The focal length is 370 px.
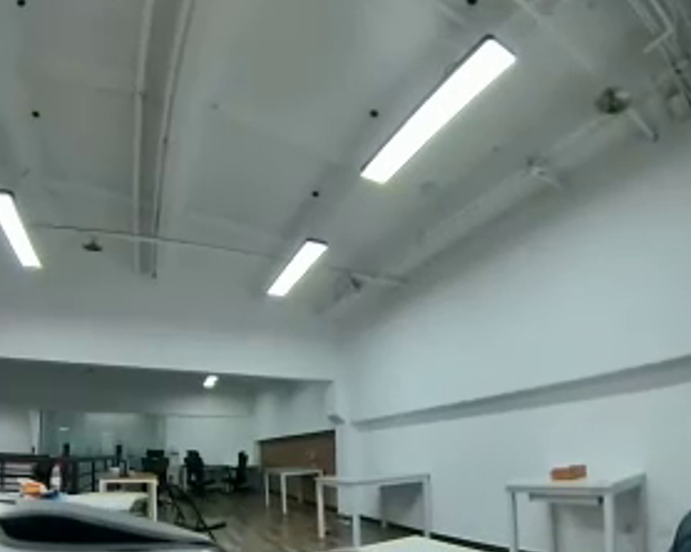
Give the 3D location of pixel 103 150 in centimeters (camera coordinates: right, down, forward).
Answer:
(-208.3, -118.0, 308.3)

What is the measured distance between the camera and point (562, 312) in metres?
2.630

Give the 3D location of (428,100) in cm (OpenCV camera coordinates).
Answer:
(43.4, -96.9, 203.8)

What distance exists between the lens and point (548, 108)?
2511 mm

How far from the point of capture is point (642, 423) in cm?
194.4

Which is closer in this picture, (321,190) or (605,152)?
(605,152)

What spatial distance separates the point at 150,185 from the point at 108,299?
6.209ft

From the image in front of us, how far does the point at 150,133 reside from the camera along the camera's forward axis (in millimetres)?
2822

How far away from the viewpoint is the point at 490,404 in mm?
3114

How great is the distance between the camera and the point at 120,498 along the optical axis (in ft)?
6.609

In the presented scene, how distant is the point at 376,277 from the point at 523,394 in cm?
211.7

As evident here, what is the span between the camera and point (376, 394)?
4601 mm

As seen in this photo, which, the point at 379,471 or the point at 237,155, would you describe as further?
the point at 379,471

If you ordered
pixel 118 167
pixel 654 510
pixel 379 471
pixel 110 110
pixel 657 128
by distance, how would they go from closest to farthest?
pixel 654 510 → pixel 657 128 → pixel 110 110 → pixel 118 167 → pixel 379 471

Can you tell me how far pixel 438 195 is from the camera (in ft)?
11.452

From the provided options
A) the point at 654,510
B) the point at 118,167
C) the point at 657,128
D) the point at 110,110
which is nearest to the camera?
the point at 654,510

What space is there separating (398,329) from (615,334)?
255.4 centimetres

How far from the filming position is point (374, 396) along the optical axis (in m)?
4.623

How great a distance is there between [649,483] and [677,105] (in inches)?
99.52

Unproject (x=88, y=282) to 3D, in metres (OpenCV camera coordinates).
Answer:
(-3.193, -0.069, 4.311)

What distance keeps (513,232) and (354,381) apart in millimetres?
3018

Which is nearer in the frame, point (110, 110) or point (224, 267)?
point (110, 110)

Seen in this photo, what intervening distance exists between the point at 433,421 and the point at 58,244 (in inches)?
191.42
